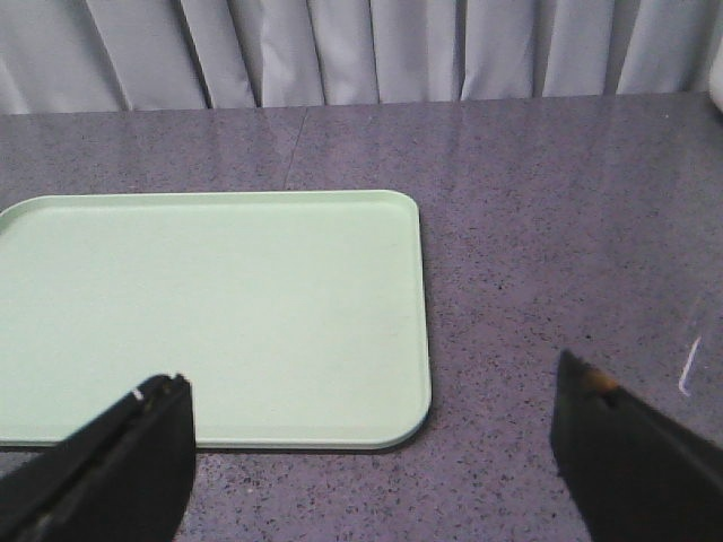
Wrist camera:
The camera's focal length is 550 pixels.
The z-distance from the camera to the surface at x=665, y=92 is 0.688 m.
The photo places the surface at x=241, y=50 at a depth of 0.683 m.
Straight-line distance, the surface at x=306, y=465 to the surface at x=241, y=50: 0.540 m.
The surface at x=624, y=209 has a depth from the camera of 0.486 m.
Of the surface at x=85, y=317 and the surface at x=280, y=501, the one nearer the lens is the surface at x=280, y=501.
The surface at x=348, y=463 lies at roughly 0.302 m from the camera.
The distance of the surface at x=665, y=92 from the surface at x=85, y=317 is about 0.686 m.
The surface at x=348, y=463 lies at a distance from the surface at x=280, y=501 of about 0.040 m.
